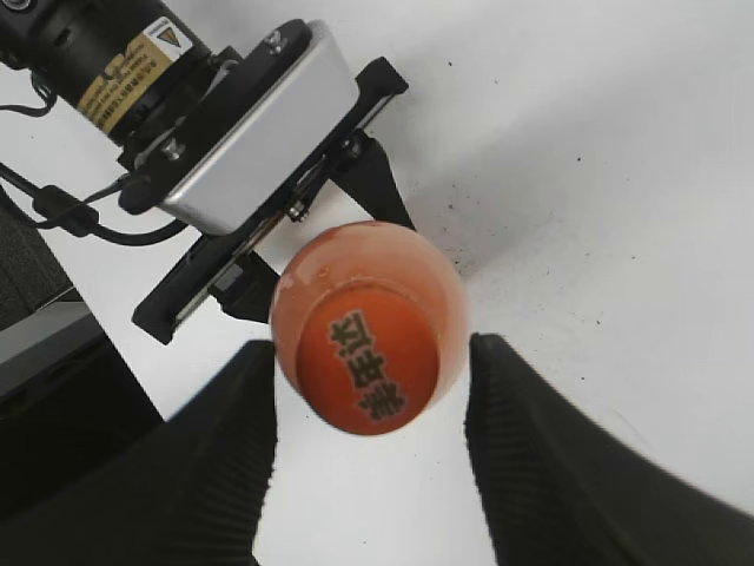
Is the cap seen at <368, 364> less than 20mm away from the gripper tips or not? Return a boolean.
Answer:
true
